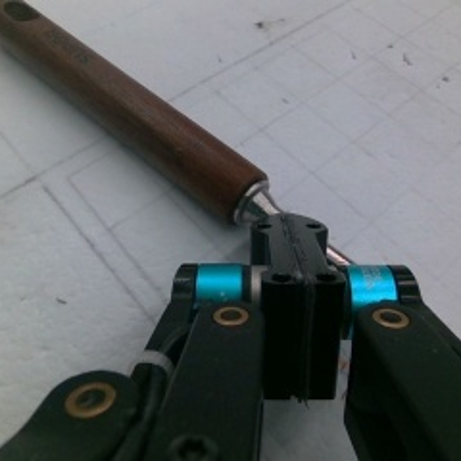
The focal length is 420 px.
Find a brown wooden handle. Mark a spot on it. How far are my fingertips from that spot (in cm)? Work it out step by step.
Where the fingertips would meet: at (279, 258), depth ≈ 11.4 cm
Brown wooden handle: at (116, 106), depth ≈ 12.5 cm
Forward = object depth − fingertip depth = 12.5 − 11.4 = 1.1 cm
Right of the fingertips ≈ -4.8 cm
Down from the fingertips ≈ -4.5 cm
Distance = √(forward² + right² + down²) = √(1.1² + (-4.8)² + (-4.5)²) = 6.7 cm
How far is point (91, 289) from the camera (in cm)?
10.8
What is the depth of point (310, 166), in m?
0.13
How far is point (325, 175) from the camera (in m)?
0.13
